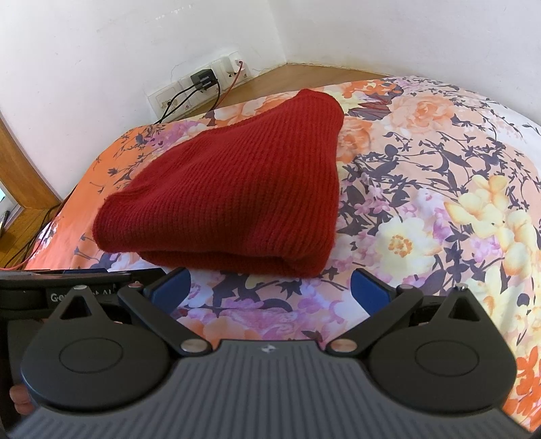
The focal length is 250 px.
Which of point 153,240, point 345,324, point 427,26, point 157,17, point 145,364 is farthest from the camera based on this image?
point 157,17

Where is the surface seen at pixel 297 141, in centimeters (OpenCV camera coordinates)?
(2.2, -5.5, 20.1)

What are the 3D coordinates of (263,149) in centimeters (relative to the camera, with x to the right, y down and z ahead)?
(-0.5, -4.6, 19.2)

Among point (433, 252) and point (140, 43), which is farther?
point (140, 43)

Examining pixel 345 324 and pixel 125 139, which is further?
pixel 125 139

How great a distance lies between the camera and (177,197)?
176 millimetres

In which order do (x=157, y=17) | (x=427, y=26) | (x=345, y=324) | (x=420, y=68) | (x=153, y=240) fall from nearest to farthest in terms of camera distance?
1. (x=345, y=324)
2. (x=153, y=240)
3. (x=427, y=26)
4. (x=420, y=68)
5. (x=157, y=17)

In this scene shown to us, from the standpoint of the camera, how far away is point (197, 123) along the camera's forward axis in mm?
464

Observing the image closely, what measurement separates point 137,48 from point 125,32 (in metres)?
0.05

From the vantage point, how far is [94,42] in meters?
0.36

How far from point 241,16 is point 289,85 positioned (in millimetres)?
264

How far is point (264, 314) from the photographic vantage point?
0.594 feet

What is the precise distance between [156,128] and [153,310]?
1.624ft

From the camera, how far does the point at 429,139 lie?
0.26m

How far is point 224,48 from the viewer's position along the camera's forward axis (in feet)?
1.82

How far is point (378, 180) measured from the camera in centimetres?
24.4

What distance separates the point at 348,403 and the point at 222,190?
0.15 metres

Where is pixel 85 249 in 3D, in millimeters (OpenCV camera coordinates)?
(-286, 64, 304)

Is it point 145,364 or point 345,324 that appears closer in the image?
point 145,364

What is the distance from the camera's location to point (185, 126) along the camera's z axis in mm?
466

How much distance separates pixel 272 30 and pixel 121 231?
69.4cm

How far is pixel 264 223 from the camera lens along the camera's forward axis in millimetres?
161

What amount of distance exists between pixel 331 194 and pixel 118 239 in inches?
6.96
